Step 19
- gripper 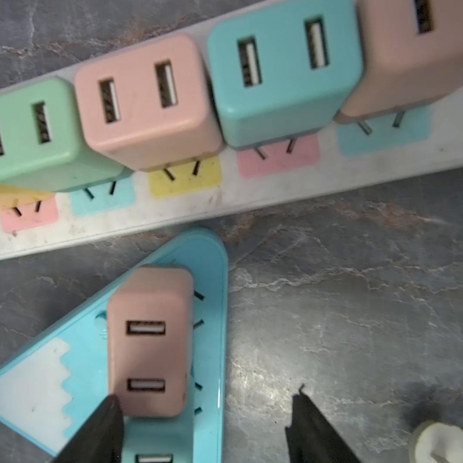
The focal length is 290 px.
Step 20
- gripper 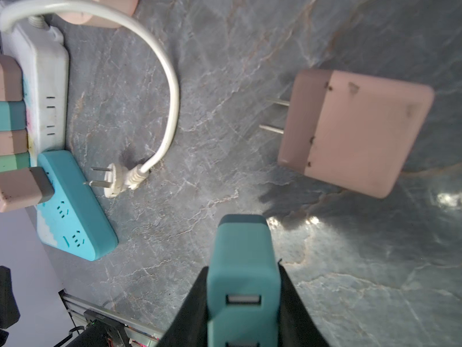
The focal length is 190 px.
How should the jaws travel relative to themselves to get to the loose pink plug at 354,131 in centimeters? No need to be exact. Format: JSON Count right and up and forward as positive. {"right_cm": 4, "up_cm": 7, "forward_cm": 1}
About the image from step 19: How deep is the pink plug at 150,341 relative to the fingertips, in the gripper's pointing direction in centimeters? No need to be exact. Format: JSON {"answer_cm": 1}
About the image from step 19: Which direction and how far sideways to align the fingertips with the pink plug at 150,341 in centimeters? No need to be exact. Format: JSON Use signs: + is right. {"right_cm": -2}
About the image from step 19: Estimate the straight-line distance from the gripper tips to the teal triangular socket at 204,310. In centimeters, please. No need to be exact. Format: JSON {"answer_cm": 5}
